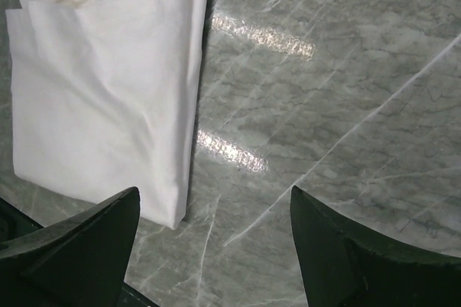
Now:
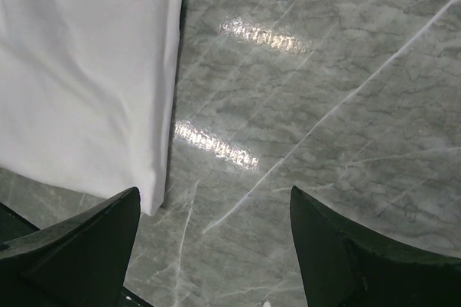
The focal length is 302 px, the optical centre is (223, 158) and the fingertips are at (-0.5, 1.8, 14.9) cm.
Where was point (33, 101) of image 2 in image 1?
[57, 116]
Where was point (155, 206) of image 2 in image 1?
[177, 219]
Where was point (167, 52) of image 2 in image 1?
[189, 71]
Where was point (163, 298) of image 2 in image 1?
out of view
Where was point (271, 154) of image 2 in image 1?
[293, 170]
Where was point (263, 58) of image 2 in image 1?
[284, 77]
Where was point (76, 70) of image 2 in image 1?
[100, 88]
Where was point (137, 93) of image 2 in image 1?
[161, 111]
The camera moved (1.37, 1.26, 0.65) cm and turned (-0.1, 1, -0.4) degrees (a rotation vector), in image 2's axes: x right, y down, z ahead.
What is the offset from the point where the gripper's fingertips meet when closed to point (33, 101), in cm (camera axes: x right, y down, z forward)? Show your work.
Same point in image 1: (57, 116)
Lens distortion: small, but the point shifts too little to triangulate reliably
Depth by eye ≈ 28.6 cm
Right of the camera ≈ -18.3 cm
Down from the camera ≈ -5.5 cm
From the fingertips = (right, down, depth) - fingertips = (-18.3, -5.5, 28.6) - (-0.5, 1.8, 14.9) = (-17.8, -7.3, 13.7) cm
If I closed now, would that point be between the fingertips? no
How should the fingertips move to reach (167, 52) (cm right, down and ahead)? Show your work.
Same point in image 1: (189, 71)
Lens distortion: small
Corrected for the turn = (189, 71) rotated by (0.1, -1, 0.4) degrees = (184, 70)
Parallax in y = 70 - 52 = 18 px
Pixels from centre = 70 - 158 = -88 px
Depth = (focal length × move down - pixels from centre × move ahead) / parallax = (302 × 1.26 - (-88) × 0.65) / 18 = (380.52 - (-57.2)) / 18 = 437.72 / 18 = 24.3 cm
Right of the camera = (x - centre x) × depth / focal length = (167 - 223) × 24.3 / 302 = -4.5 cm
Down from the camera = (y - centre y) × depth / focal length = (52 - 158) × 24.3 / 302 = -8.5 cm
From the fingertips = (right, down, depth) - fingertips = (-4.5, -8.5, 24.3) - (-0.5, 1.8, 14.9) = (-4.0, -10.3, 9.4) cm
If I closed now, would that point be between the fingertips? no
